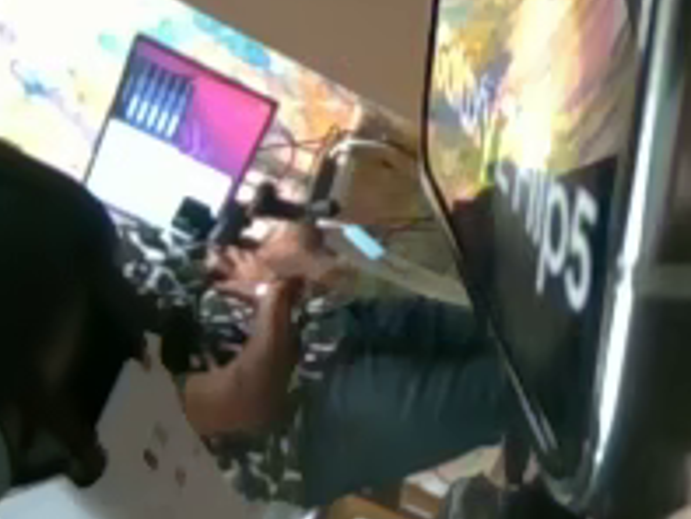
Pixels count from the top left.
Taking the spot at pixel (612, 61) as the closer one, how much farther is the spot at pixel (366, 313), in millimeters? Looks like 1570 millimetres.
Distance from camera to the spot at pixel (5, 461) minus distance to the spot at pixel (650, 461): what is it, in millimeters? Close to 265 millimetres.
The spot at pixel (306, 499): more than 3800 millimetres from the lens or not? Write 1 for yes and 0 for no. 0
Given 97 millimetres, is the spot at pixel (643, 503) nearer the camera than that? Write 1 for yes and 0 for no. 1
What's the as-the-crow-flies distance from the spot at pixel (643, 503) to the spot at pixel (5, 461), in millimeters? I'd say 284 millimetres.
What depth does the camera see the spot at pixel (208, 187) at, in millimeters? 2318 millimetres.
